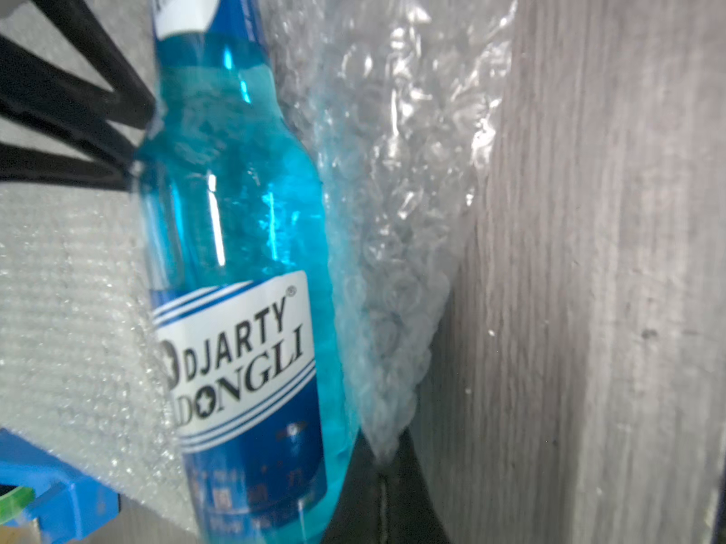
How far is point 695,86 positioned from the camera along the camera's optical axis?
6.7 cm

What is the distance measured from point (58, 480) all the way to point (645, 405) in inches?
13.68

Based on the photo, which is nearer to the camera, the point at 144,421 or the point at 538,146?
the point at 538,146

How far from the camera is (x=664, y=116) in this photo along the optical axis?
0.231ft

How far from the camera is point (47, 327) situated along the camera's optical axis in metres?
0.196

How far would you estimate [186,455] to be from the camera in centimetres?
9.1

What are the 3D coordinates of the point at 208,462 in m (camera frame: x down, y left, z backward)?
(0.049, 0.043, -0.088)

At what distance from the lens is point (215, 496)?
0.089 meters

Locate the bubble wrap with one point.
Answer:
[395, 198]

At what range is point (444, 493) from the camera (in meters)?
0.112

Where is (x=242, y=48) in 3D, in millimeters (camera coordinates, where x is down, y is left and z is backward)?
(-63, 36, -92)

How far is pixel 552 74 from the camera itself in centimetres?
7.9

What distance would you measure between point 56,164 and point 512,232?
0.148 meters

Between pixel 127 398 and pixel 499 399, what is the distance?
19.3 centimetres

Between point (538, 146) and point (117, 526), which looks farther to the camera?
point (117, 526)

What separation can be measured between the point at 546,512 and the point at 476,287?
7.2cm

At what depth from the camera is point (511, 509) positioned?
4.01 inches

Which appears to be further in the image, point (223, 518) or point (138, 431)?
point (138, 431)
